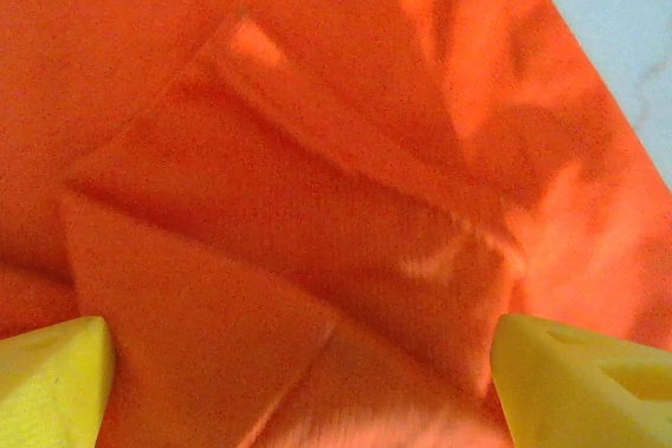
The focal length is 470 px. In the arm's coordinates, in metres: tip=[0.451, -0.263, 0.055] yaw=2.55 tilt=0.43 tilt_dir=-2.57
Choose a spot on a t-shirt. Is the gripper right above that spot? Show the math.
T-shirt: at (270, 121)
Going straight down, the gripper lands at: (298, 332)
Error right in the image ≈ -0.003 m
Error up in the image ≈ 0.045 m
Image right, in the arm's axes = (cos(yaw), sin(yaw)) = (cos(2.55), sin(2.55)) = (-0.830, 0.558)
Image up, in the arm's axes = (-sin(yaw), cos(yaw)) = (-0.558, -0.830)
Move = error right × image right + error up × image up = -0.003 × (-0.830, 0.558) + 0.045 × (-0.558, -0.830) = (-0.023, -0.039) m
New position = tip + move = (0.451, -0.263) + (-0.023, -0.039) = (0.428, -0.302) m
Distance to move = √((-0.023)² + (-0.039)²) = 0.045 m
Lined up (within 0.02 m)? 0.045 ≥ 0.02, so no
